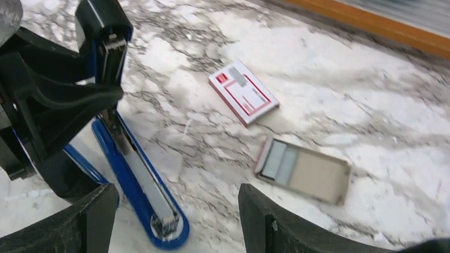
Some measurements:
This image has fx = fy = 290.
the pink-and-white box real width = 4 cm.
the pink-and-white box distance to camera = 29 cm.
